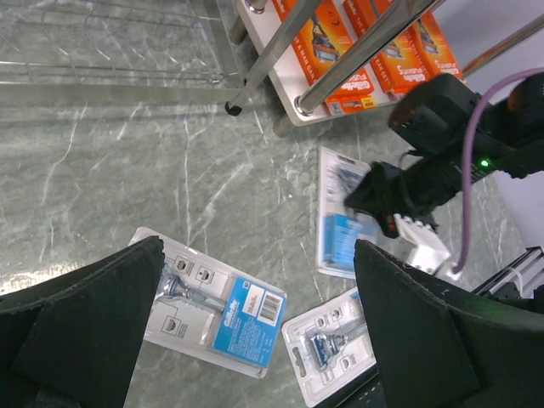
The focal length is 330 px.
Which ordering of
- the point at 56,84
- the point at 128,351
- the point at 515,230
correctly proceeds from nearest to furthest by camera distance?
the point at 128,351 < the point at 56,84 < the point at 515,230

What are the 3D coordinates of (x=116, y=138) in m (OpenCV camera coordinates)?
(-0.174, -0.076, 0.374)

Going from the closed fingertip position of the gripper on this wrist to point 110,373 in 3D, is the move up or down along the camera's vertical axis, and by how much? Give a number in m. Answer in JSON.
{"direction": "down", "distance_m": 0.035}

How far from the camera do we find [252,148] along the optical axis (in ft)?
1.52

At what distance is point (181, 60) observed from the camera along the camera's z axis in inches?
17.58

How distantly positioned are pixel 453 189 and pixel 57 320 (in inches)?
15.16

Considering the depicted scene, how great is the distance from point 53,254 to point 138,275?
0.25m

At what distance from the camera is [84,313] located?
0.09m

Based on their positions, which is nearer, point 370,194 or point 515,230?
point 370,194

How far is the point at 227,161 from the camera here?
0.44m

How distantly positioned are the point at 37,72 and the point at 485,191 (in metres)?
0.84

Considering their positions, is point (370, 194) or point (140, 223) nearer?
point (140, 223)

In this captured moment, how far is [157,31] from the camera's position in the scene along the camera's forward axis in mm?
442

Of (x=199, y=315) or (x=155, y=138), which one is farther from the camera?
(x=155, y=138)

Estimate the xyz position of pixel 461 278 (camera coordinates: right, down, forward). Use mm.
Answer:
(353, 133, 609)

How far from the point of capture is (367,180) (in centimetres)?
46.5

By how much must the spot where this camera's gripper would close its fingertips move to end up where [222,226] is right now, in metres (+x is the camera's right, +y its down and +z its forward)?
(-0.053, 0.007, 0.257)

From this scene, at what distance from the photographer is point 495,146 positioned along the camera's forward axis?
30.8 cm

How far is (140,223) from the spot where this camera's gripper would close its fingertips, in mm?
251

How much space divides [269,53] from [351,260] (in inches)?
11.24

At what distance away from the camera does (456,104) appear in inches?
12.11

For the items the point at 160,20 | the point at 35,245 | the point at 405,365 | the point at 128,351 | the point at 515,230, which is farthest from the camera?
the point at 515,230

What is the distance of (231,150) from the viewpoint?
44.4 cm

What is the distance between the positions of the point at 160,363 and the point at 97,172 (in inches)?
8.20

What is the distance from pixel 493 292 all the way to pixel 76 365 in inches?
29.27

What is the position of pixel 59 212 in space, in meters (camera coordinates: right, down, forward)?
(-0.209, 0.006, 0.327)

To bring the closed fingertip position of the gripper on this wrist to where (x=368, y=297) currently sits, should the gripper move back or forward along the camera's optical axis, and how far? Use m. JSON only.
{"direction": "back", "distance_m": 0.023}
